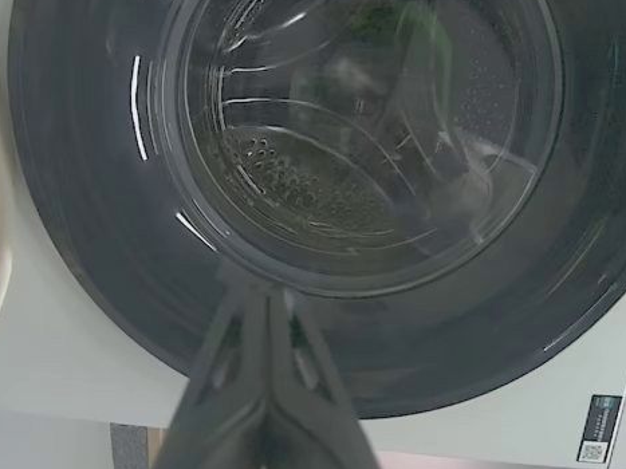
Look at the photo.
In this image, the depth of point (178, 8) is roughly 495 mm.
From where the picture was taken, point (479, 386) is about 522 mm away.
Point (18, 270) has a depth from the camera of 563 mm.
